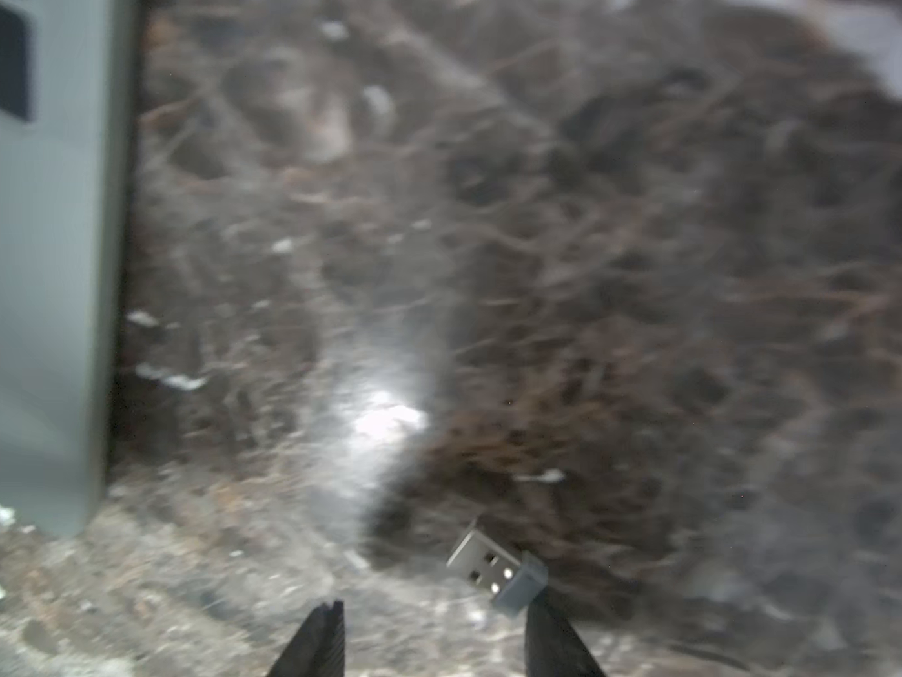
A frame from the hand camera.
Seen from the wrist camera, the receiver seen at column 498, row 571 sits off the gripper axis vertically, at 0.9 centimetres up.
The lateral shift required before the jaws line up with the receiver seen at column 498, row 571 is 1.5 centimetres right.
